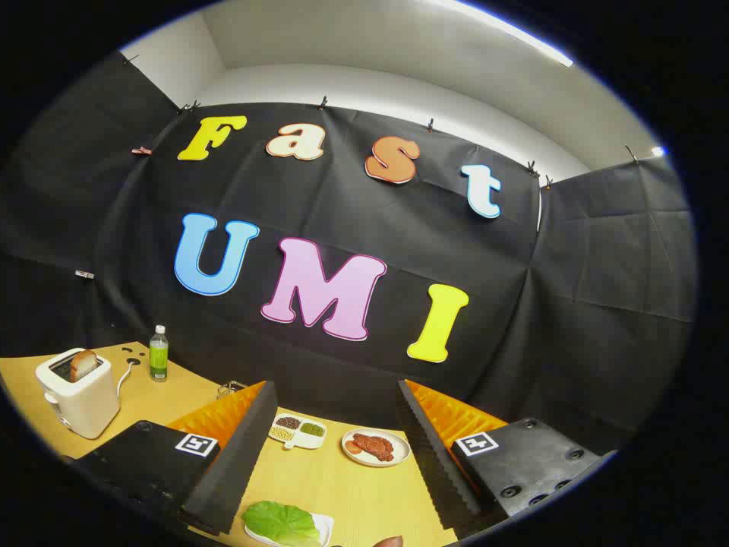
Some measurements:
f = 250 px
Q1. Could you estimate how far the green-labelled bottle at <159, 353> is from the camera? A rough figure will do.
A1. 51 centimetres.

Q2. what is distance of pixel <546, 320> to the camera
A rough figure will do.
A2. 74 centimetres.

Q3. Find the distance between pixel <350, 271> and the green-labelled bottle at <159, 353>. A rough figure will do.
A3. 68 centimetres.

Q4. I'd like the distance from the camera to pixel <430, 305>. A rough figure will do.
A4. 80 centimetres.

